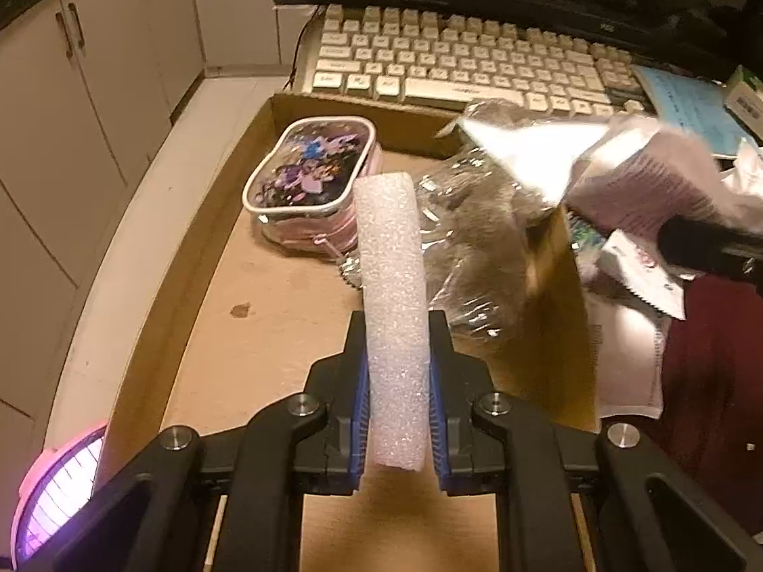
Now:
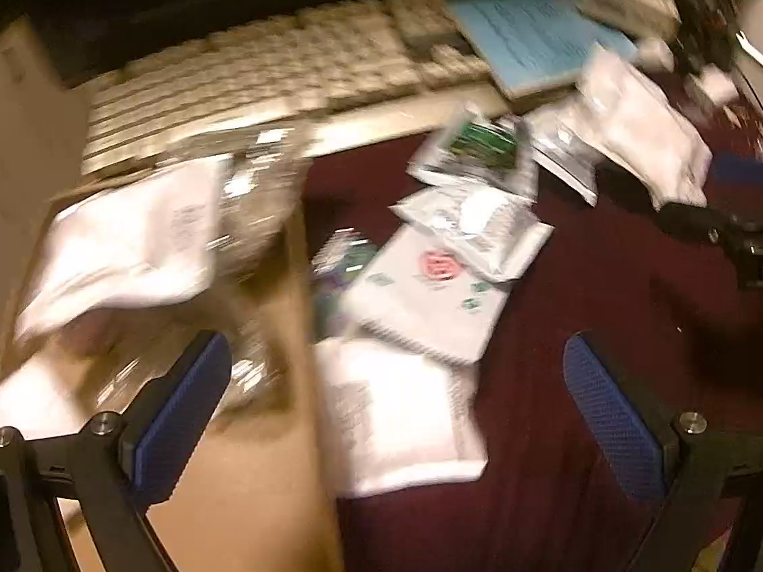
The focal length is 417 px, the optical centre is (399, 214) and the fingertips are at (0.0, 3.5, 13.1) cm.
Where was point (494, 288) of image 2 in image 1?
[677, 284]
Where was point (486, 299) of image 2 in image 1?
[675, 288]
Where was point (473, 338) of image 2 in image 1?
[674, 307]
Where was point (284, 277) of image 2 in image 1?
[547, 236]
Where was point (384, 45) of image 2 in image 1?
[591, 81]
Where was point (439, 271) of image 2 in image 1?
[645, 260]
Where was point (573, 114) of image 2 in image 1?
[731, 179]
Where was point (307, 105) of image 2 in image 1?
[537, 107]
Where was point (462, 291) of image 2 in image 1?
[661, 278]
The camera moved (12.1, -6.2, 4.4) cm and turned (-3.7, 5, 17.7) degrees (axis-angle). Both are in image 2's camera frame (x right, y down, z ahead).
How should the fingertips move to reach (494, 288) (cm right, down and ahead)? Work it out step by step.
In image 1: (677, 284)
Lens distortion: too large to triangulate
Depth by eye ≈ 20.4 cm
Right of the camera ≈ 4.8 cm
Down from the camera ≈ 3.8 cm
From the fingertips = (right, down, depth) − fingertips = (4.8, 3.8, 20.4) − (0.0, 3.5, 13.1) = (4.8, 0.3, 7.3) cm
Would closing now pinch that exact spot? no
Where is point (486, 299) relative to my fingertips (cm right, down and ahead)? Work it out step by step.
In image 1: (675, 288)
Lens distortion: too large to triangulate
Depth by eye ≈ 19.6 cm
Right of the camera ≈ 4.2 cm
Down from the camera ≈ 4.1 cm
From the fingertips = (right, down, depth) − fingertips = (4.2, 4.1, 19.6) − (0.0, 3.5, 13.1) = (4.2, 0.6, 6.5) cm
Would closing now pinch that exact spot? no
